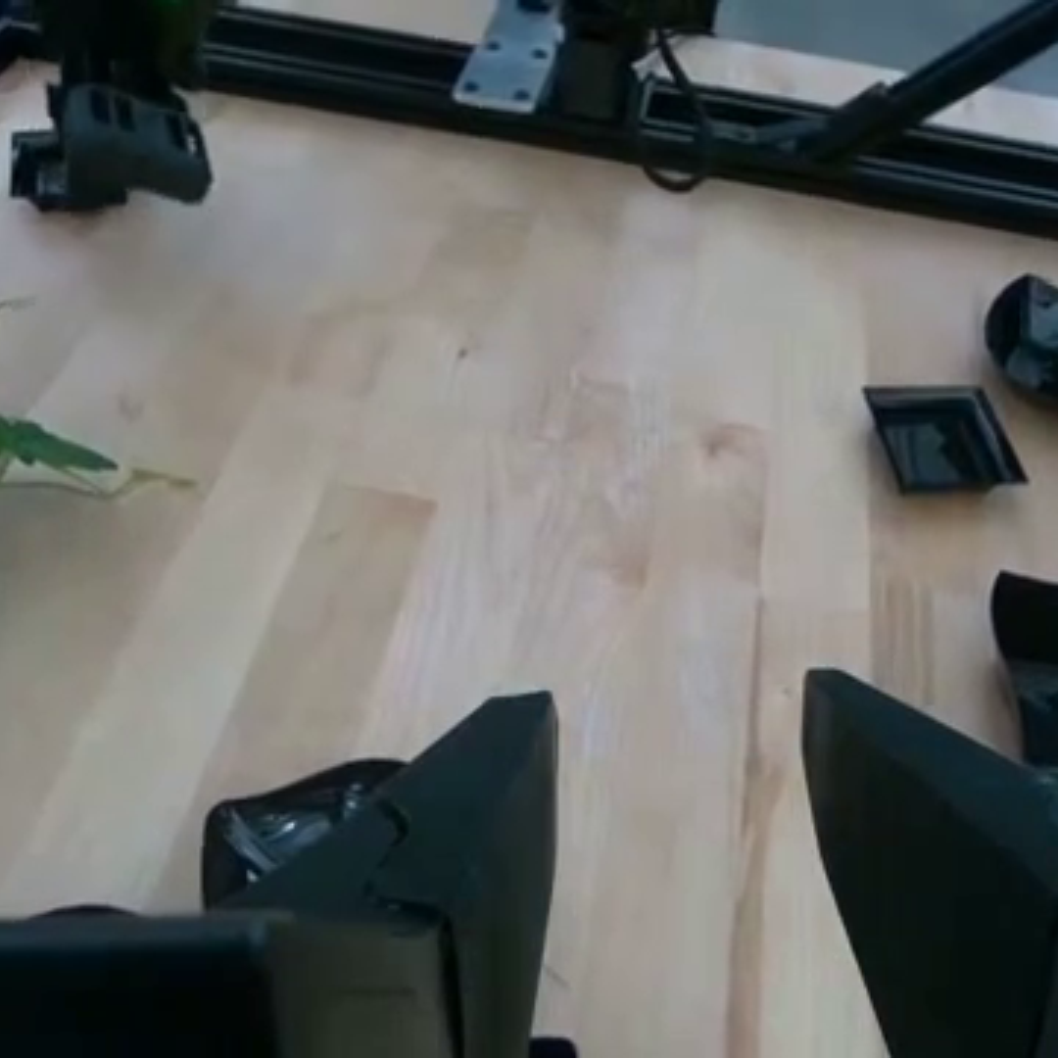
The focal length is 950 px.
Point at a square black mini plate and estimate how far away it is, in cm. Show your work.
Location: (938, 427)
Edges: (883, 440), (1009, 440)
Apparent size = 1009 − 883 = 126 px
Physical size ≈ 5.8 cm
Depth = focal length × physical size / apparent size = 950 × 5.8 / 126 = 43.7 cm
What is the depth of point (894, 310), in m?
0.511
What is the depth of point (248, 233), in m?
0.503
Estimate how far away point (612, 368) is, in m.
0.464
